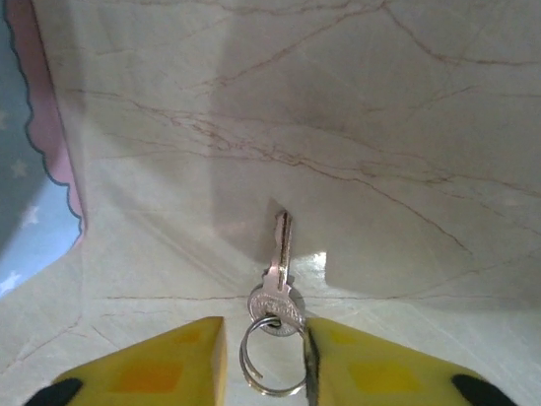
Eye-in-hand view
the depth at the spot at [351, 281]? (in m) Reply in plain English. The depth of the spot at [351, 281] is 0.103 m.
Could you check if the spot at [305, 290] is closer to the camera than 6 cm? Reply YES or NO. NO
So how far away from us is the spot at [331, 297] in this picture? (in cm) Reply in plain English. The distance from the camera to the spot at [331, 297] is 10.7 cm.
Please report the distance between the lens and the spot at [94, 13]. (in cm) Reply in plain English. Along the camera's viewing axis, the spot at [94, 13] is 9.1 cm out.
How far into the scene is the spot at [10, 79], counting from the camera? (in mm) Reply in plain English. From the viewpoint of this photo, the spot at [10, 79] is 92 mm away.
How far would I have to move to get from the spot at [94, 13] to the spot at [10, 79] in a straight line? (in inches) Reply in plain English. The distance of the spot at [94, 13] from the spot at [10, 79] is about 1.0 in.
